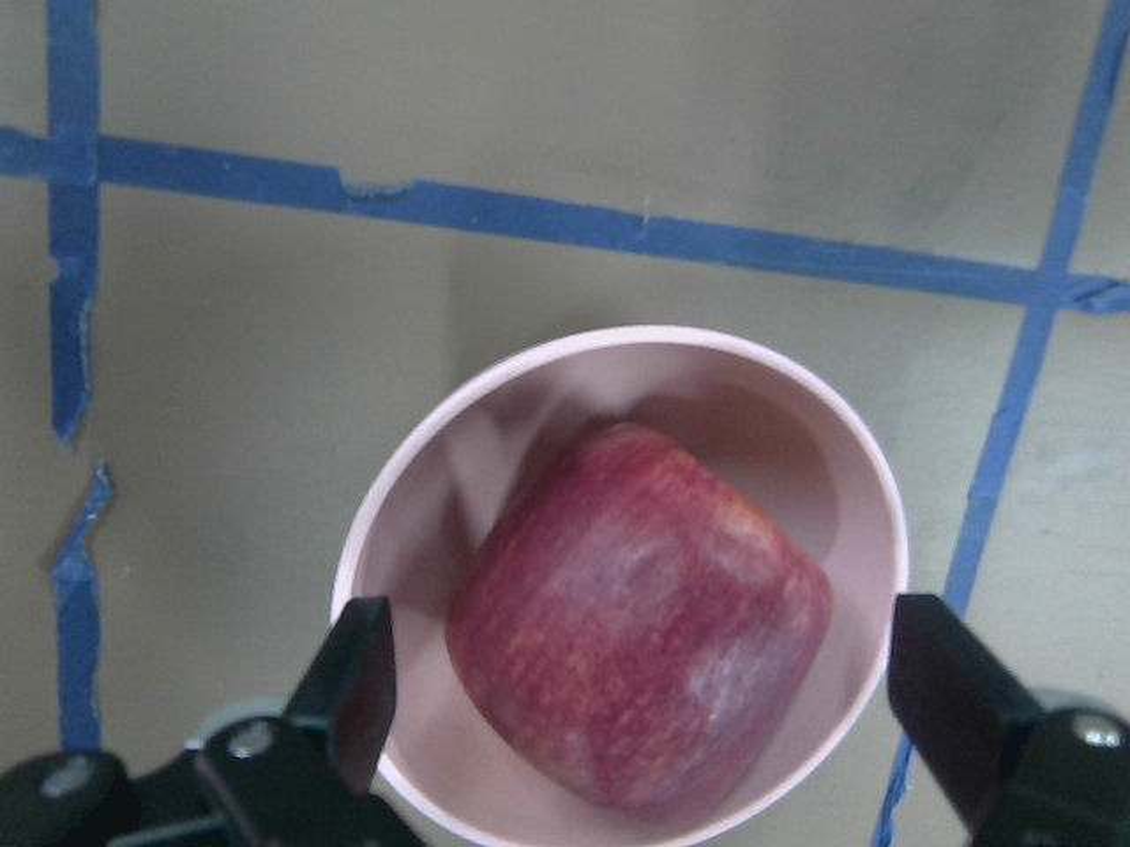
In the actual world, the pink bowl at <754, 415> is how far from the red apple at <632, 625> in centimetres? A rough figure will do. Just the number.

6

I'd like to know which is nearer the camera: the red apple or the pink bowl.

red apple

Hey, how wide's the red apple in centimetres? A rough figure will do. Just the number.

8

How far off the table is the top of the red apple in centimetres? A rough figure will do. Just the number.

6

